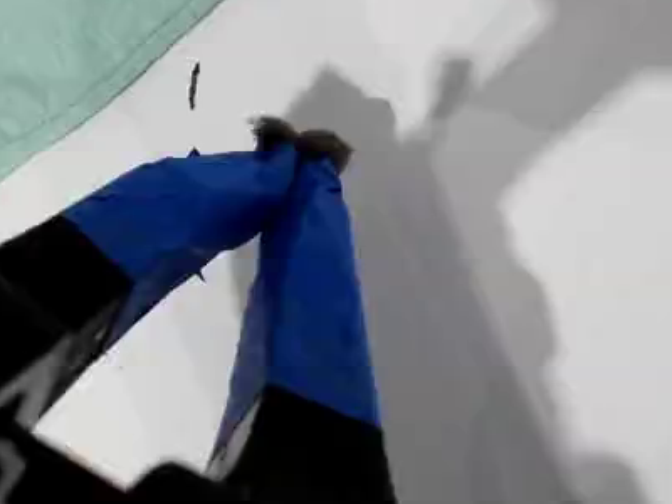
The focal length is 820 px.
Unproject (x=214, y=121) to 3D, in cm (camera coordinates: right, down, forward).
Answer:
(-2.9, -3.2, 19.6)

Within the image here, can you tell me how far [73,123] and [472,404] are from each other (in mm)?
128

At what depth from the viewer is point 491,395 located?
175 millimetres

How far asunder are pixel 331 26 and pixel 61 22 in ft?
0.276

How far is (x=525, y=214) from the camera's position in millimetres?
164

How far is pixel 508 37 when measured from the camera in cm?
15.9

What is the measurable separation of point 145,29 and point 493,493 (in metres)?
0.135

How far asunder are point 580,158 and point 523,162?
0.035ft

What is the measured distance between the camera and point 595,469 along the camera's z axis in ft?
0.551

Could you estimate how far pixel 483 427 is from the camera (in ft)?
0.583

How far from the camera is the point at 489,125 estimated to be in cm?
16.4

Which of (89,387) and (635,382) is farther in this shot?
(89,387)

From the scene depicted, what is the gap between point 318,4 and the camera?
0.580 feet

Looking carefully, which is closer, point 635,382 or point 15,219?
point 635,382

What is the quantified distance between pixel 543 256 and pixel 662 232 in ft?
0.071

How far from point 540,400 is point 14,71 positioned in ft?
0.543

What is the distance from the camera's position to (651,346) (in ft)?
0.518

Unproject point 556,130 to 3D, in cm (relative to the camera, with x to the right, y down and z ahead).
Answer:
(4.1, -2.3, 15.8)

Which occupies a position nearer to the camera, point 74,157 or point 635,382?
point 635,382

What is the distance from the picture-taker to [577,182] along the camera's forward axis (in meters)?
0.158

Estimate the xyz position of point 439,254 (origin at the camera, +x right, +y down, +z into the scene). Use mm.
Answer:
(22, 0, 175)
